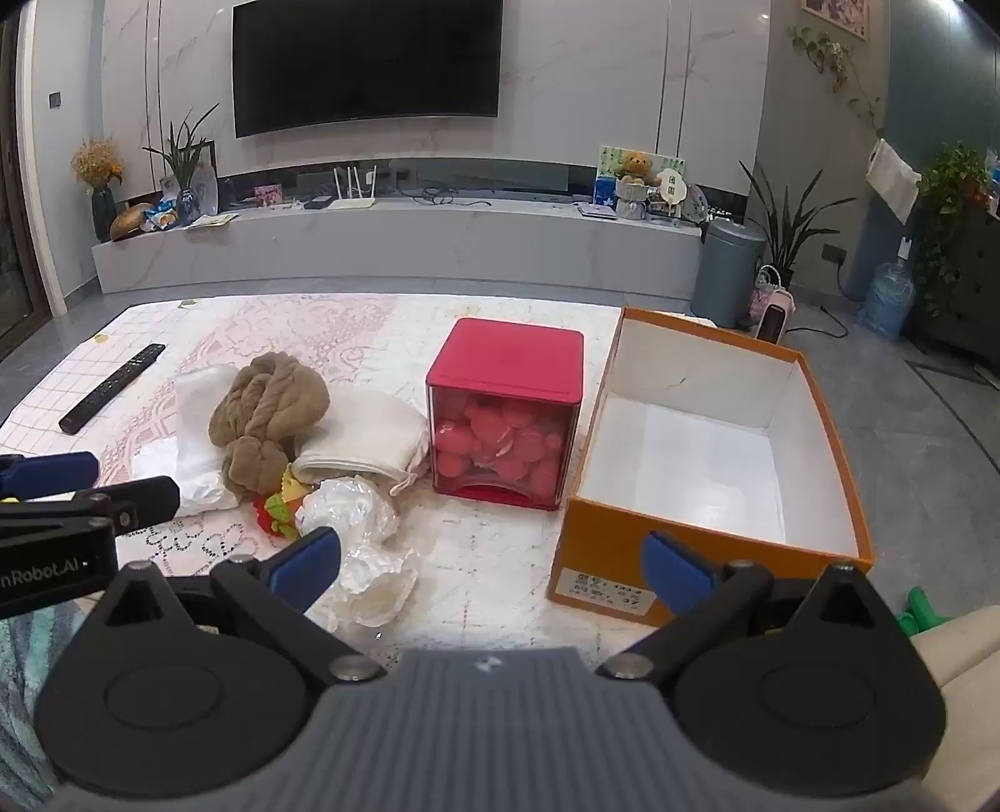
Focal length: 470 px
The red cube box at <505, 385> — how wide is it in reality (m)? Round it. I'd say 0.11 meters.
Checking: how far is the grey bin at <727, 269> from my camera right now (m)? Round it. Close to 1.53 meters.
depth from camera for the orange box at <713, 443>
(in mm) 468 millimeters from the camera.
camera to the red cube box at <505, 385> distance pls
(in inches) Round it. 13 inches, roughly.
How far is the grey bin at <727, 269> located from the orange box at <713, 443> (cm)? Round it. The distance is about 137 centimeters.
